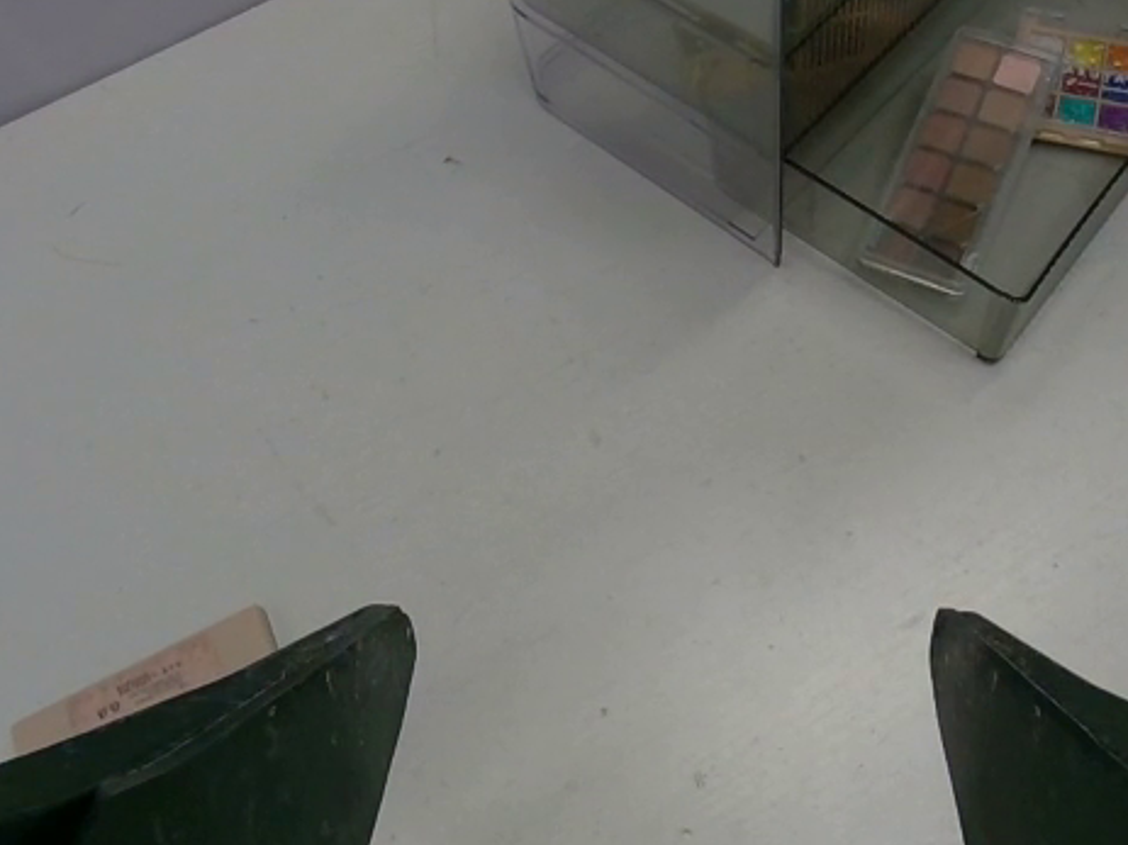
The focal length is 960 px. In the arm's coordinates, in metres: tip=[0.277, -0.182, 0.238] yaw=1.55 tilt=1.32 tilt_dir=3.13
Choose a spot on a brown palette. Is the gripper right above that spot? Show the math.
Brown palette: pixel (963, 135)
Spot straight below the gripper: (719, 826)
Offset right in the image ≈ 0.115 m
Offset up in the image ≈ 0.299 m
Image right, in the arm's axes = (cos(yaw), sin(yaw)) = (cos(1.55), sin(1.55)) = (0.021, 1.000)
Image up, in the arm's axes = (-sin(yaw), cos(yaw)) = (-1.000, 0.021)
Move = offset right × image right + offset up × image up = 0.115 × (0.021, 1.000) + 0.299 × (-1.000, 0.021) = (-0.297, 0.121) m
Target = tip + move = (0.277, -0.182) + (-0.297, 0.121) = (-0.020, -0.061) m
Distance to move = √((-0.297)² + 0.121²) = 0.321 m
Lined up (within 0.02 m)? 0.321 ≥ 0.02, so no
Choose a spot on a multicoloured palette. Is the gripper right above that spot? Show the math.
Multicoloured palette: pixel (1090, 81)
Spot straight below the gripper: (719, 826)
Offset right in the image ≈ 0.181 m
Offset up in the image ≈ 0.339 m
Image right, in the arm's axes = (cos(yaw), sin(yaw)) = (cos(1.55), sin(1.55)) = (0.021, 1.000)
Image up, in the arm's axes = (-sin(yaw), cos(yaw)) = (-1.000, 0.021)
Move = offset right × image right + offset up × image up = 0.181 × (0.021, 1.000) + 0.339 × (-1.000, 0.021) = (-0.335, 0.188) m
Target = tip + move = (0.277, -0.182) + (-0.335, 0.188) = (-0.058, 0.006) m
Distance to move = √((-0.335)² + 0.188²) = 0.384 m
Lined up (within 0.02 m)? 0.384 ≥ 0.02, so no
